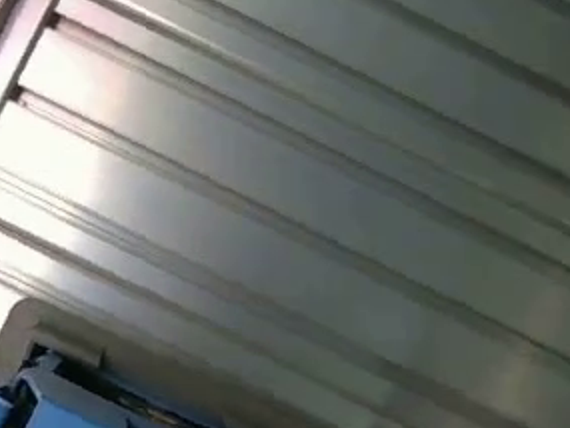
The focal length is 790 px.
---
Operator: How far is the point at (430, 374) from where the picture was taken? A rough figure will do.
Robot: 0.39 metres.
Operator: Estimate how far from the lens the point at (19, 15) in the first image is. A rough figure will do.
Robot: 0.37 metres.
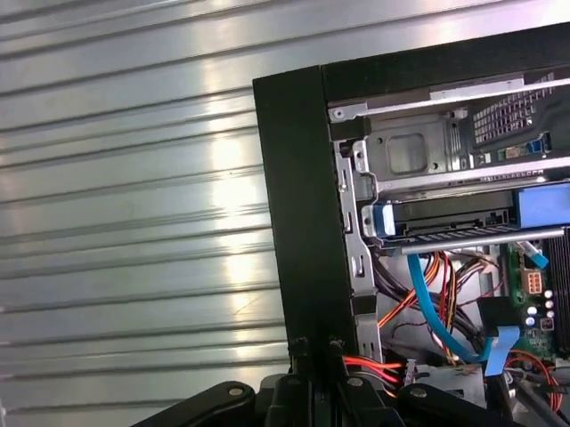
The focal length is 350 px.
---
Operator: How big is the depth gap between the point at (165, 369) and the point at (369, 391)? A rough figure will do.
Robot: 0.28 metres.
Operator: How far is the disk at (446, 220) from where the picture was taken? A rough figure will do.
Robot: 0.19 metres.
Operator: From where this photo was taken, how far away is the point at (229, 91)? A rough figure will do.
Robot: 0.36 metres.
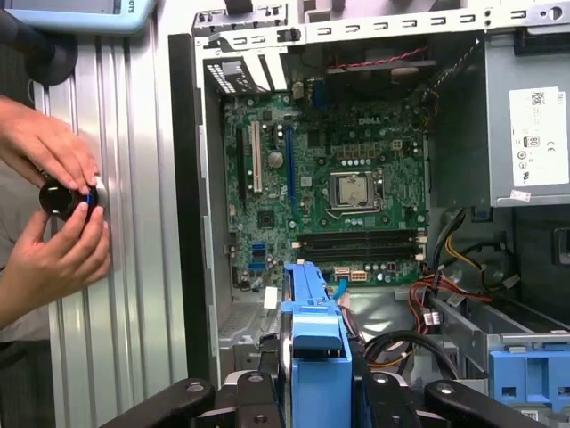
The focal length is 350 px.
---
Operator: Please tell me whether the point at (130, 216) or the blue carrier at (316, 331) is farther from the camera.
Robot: The point at (130, 216).
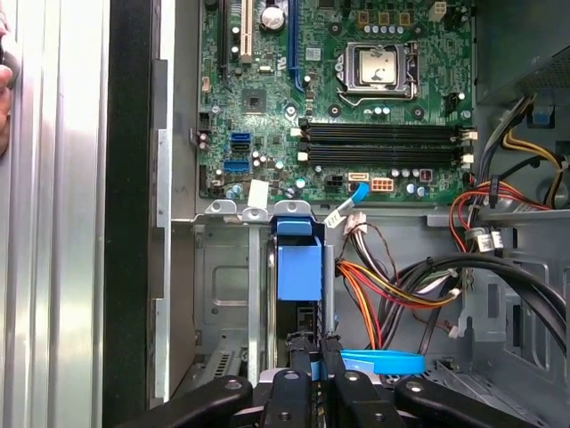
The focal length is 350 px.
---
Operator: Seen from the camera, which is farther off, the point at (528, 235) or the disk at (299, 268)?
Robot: The point at (528, 235).
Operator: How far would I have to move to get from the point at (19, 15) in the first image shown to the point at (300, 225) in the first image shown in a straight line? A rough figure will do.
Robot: 0.17 metres.
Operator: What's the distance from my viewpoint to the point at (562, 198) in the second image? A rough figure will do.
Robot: 0.18 metres.
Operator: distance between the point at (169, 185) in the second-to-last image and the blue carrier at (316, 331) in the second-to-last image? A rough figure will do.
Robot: 0.39 metres.
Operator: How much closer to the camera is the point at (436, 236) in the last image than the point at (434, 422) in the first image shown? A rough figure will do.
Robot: 0.06 metres.
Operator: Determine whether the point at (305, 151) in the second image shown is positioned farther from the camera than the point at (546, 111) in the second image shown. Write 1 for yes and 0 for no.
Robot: 0
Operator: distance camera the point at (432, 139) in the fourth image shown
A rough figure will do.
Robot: 0.31 metres.
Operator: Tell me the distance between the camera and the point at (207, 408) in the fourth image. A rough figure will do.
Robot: 0.09 metres.
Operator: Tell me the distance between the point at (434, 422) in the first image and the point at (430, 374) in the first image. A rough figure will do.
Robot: 0.02 metres.
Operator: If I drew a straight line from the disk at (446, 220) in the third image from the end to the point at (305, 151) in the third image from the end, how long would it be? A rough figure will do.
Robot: 0.09 metres.
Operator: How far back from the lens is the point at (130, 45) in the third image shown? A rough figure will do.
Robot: 0.47 metres.
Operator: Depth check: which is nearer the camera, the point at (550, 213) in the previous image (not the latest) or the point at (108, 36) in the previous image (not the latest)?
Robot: The point at (550, 213) in the previous image (not the latest).
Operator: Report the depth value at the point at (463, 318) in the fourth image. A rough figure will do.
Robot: 0.27 metres.
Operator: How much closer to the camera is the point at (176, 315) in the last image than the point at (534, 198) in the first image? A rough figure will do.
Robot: 0.16 metres.
